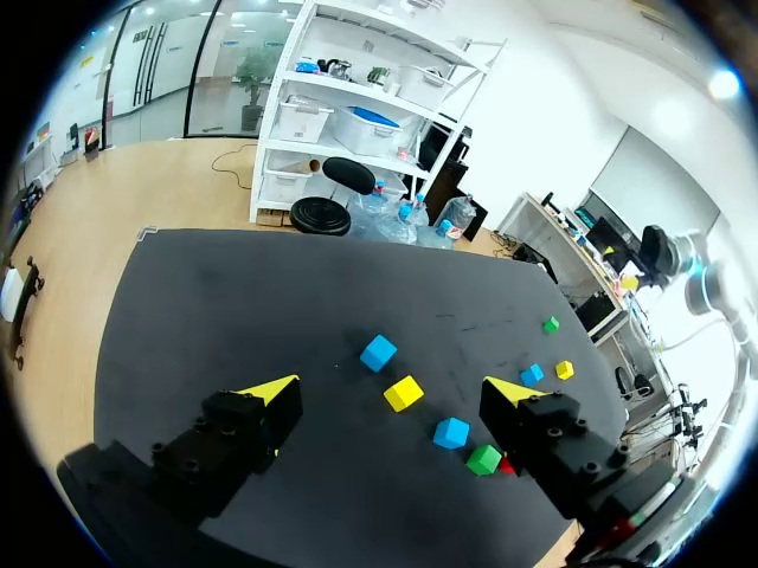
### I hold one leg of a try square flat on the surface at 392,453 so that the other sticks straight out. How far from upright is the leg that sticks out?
around 0°

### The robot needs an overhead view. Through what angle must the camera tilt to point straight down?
around 48°

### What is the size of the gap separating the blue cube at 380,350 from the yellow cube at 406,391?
around 28 millimeters

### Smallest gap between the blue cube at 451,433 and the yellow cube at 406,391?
around 45 millimeters

